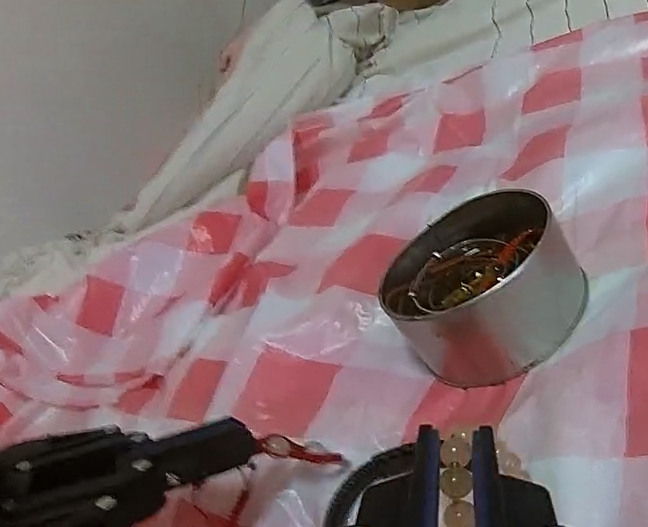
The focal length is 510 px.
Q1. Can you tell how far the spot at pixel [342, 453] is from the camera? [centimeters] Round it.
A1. 24

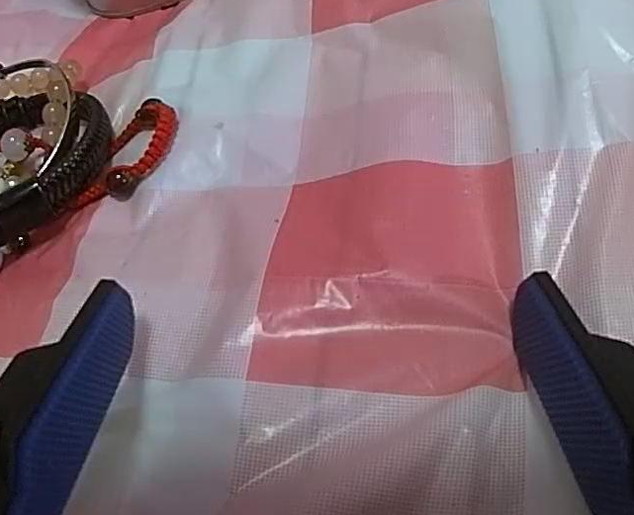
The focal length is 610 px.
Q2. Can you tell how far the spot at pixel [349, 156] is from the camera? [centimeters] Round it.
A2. 15

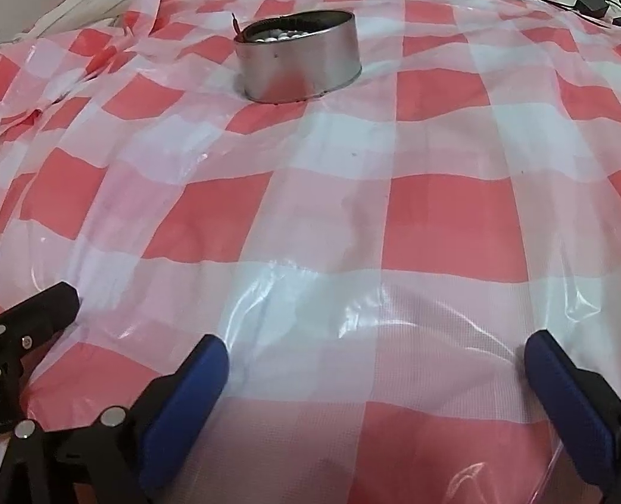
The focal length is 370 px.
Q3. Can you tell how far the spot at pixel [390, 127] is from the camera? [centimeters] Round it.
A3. 19

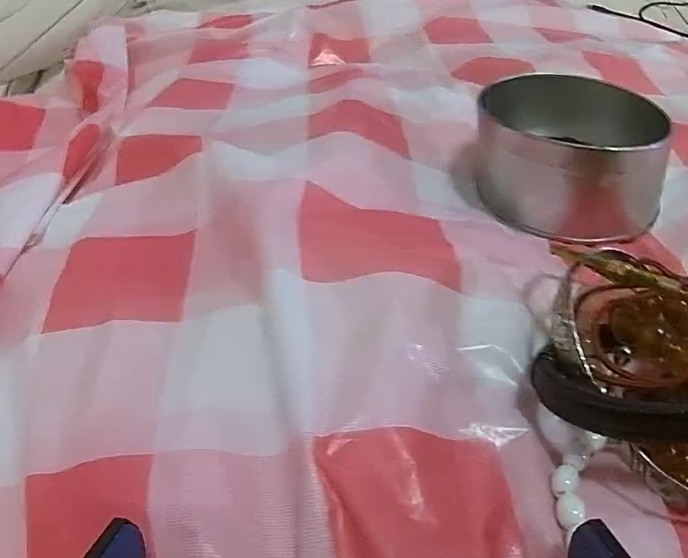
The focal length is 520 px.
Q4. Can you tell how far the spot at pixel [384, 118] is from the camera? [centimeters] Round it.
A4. 29

